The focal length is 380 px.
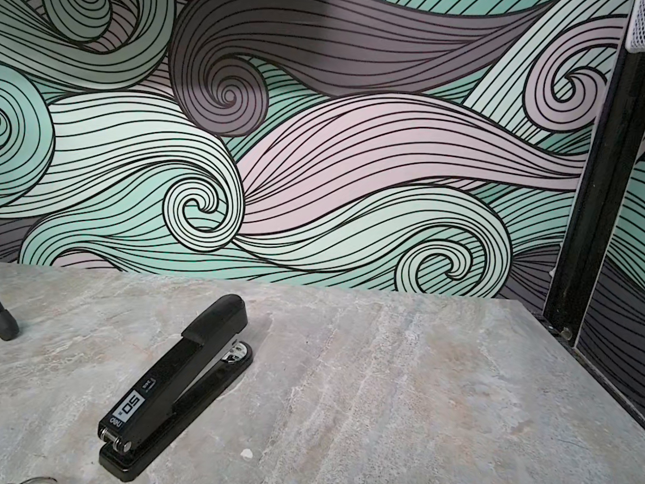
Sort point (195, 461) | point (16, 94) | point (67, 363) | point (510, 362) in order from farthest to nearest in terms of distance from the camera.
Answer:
point (16, 94) > point (510, 362) > point (67, 363) > point (195, 461)

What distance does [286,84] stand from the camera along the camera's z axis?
1.526 feet

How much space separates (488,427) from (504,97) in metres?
0.349

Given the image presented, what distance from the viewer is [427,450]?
0.286 metres

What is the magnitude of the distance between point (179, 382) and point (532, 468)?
0.829ft

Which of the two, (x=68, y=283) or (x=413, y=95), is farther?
(x=413, y=95)

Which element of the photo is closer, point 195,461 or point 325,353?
point 195,461

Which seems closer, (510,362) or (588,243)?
(510,362)

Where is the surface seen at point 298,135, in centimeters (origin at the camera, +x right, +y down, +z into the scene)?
(-3.3, -12.9, 49.1)

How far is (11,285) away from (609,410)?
0.582m

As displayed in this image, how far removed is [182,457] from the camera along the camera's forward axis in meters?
0.253

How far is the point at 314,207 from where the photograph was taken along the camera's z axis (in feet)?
1.722

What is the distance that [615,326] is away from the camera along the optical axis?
1.460 feet

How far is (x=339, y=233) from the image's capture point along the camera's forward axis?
53.8 cm

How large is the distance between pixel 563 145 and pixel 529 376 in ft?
0.947

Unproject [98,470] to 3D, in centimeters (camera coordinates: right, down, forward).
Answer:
(-14.8, 14.0, 23.7)

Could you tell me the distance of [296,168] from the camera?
0.506 meters

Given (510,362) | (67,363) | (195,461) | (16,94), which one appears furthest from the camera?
(16,94)

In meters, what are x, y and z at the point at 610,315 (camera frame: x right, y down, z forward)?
(0.296, 0.071, 0.451)

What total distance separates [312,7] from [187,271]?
362 mm

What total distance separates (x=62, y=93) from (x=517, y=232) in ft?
2.058

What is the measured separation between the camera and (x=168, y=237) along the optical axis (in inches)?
20.61

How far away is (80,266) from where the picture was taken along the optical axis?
0.514m
